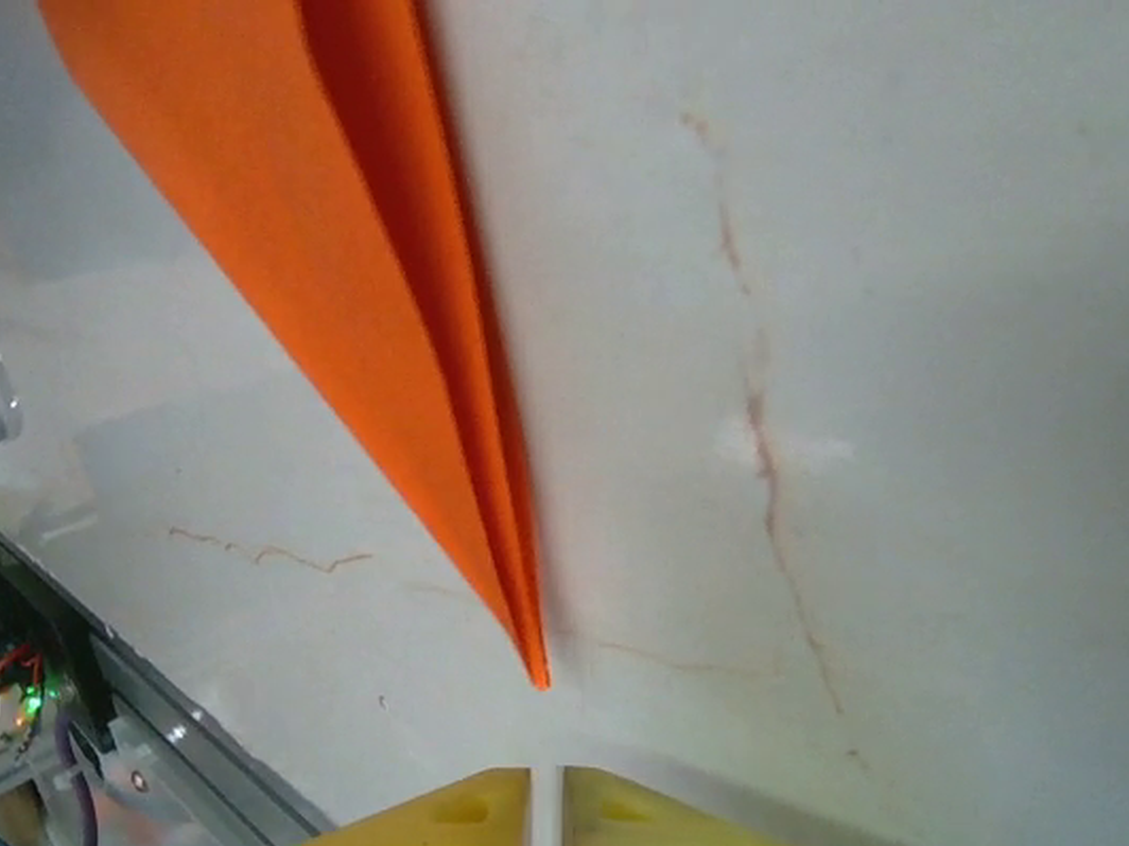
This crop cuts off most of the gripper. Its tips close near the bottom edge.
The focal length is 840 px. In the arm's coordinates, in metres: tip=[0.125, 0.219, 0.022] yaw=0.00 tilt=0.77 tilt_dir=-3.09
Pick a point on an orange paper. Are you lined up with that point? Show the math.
Orange paper: at (281, 117)
Where the gripper would land if it went straight down: (632, 736)
Gap right in the image ≈ -0.049 m
Gap up in the image ≈ 0.069 m
Image right, in the arm's axes = (cos(yaw), sin(yaw)) = (cos(0.00), sin(0.00)) = (1.000, 0.000)
Image up, in the arm's axes = (-sin(yaw), cos(yaw)) = (0.000, 1.000)
Move = gap right * image right + gap up * image up = -0.049 * (1.000, 0.000) + 0.069 * (0.000, 1.000) = (-0.049, 0.069) m
Target = tip + move = (0.125, 0.219) + (-0.049, 0.069) = (0.076, 0.288) m
Length of the move = sqrt((-0.049)^2 + 0.069^2) = 0.085 m
Lined up (within 0.02 m)? 0.085 >= 0.02, so no
